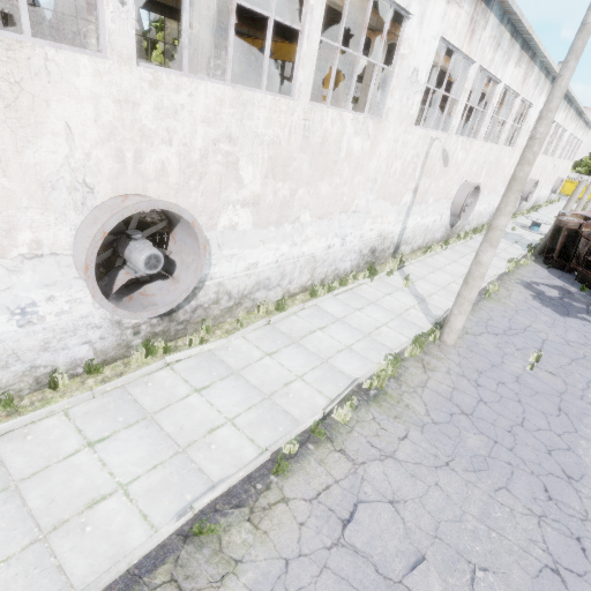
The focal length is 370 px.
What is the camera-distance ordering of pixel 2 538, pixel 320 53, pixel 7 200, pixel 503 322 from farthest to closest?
1. pixel 320 53
2. pixel 503 322
3. pixel 7 200
4. pixel 2 538

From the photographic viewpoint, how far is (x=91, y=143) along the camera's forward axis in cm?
588

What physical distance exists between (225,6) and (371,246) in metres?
21.3

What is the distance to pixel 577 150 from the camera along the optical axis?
49.0 metres

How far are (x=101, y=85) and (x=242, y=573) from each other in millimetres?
7037

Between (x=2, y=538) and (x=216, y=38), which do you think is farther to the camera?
(x=216, y=38)

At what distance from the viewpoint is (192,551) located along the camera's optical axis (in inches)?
191

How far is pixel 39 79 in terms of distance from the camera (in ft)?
16.8

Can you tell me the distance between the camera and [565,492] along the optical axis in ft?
21.7

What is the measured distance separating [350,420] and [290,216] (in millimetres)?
5481

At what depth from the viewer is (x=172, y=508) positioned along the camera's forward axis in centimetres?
537

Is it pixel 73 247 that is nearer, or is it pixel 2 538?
pixel 2 538

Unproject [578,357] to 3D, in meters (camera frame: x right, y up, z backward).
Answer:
(9.32, -2.04, -11.47)

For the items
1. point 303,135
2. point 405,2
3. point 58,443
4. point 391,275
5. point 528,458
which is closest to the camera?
point 58,443

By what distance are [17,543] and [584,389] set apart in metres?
12.7

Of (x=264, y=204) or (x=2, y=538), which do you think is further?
(x=264, y=204)

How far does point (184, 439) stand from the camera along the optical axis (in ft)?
21.2

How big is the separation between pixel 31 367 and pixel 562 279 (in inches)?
878

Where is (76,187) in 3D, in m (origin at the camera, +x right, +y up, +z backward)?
(-3.34, 1.64, -5.98)

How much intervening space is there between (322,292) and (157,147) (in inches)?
263

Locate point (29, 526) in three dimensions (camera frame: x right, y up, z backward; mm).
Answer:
(-3434, -3015, -4922)

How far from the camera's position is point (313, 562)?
4968 mm

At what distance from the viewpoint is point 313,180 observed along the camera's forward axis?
396 inches
